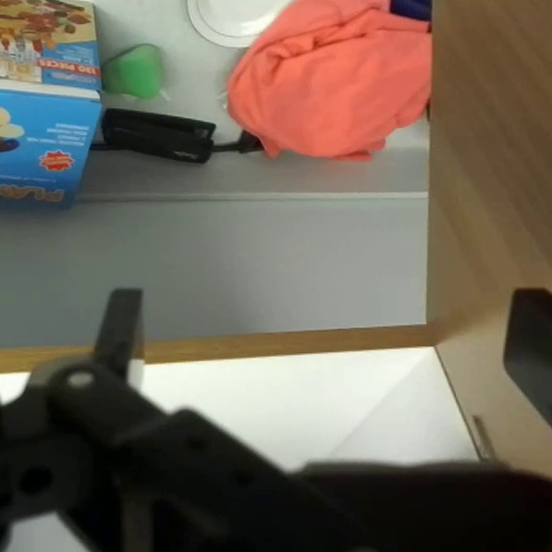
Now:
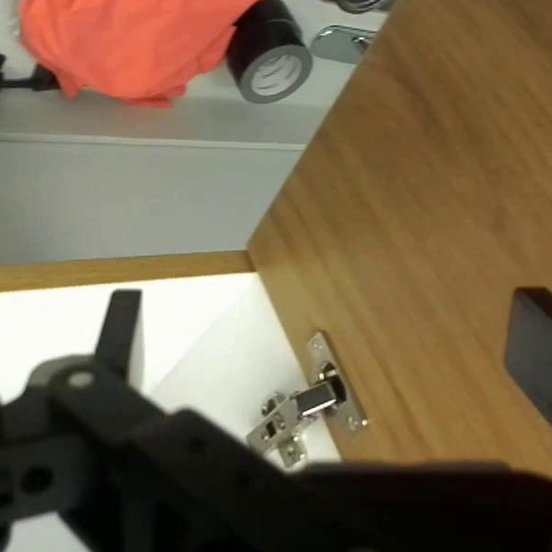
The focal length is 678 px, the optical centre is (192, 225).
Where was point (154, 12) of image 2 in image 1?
[351, 79]
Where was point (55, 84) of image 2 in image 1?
[259, 146]
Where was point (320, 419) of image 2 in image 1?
hidden
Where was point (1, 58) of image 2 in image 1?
[212, 127]
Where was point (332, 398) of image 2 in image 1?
hidden
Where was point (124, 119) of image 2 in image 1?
[324, 175]
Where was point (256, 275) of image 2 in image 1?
[433, 349]
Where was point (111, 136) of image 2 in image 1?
[311, 192]
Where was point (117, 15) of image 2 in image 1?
[315, 85]
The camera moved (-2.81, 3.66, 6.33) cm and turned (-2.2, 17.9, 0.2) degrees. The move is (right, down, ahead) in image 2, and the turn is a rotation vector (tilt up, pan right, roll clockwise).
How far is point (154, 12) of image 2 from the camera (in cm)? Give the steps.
Same point in image 1: (351, 79)
Lens distortion: small
Without the rotation = (351, 79) rotated by (2.2, -17.9, -0.2) degrees = (136, 55)
Disparity in y = 55 − 12 = 43 px
Pixels from centre = 55 − 225 = -170 px
Depth = (focal length × move down − pixels from centre × move ahead) / disparity = (678 × 3.66 − (-170) × 6.33) / 43 = (2481.48 − (-1076.1)) / 43 = 3557.58 / 43 = 82.7 cm
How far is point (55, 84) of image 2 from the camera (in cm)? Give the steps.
Same point in image 1: (259, 146)
Lens distortion: small
Without the rotation = (259, 146) rotated by (2.2, -17.9, -0.2) degrees = (44, 118)
Disparity in y = 118 − 84 = 34 px
Pixels from centre = 118 − 225 = -107 px
Depth = (focal length × move down − pixels from centre × move ahead) / disparity = (678 × 3.66 − (-107) × 6.33) / 34 = (2481.48 − (-677.31)) / 34 = 3158.79 / 34 = 92.9 cm
